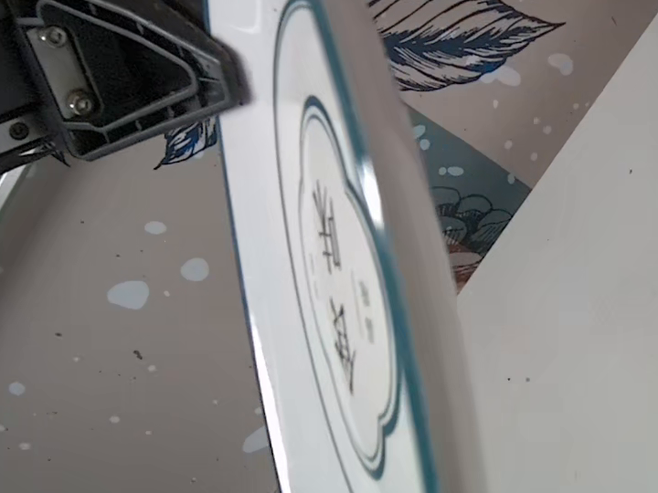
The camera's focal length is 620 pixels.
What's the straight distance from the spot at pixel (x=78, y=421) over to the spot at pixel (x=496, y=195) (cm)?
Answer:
45.8
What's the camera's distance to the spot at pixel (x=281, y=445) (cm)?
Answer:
20.0
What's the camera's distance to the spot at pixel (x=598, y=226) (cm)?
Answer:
41.6
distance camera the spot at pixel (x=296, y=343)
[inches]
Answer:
6.9
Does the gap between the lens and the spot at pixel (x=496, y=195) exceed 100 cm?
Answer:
no
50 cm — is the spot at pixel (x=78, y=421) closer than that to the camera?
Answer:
no
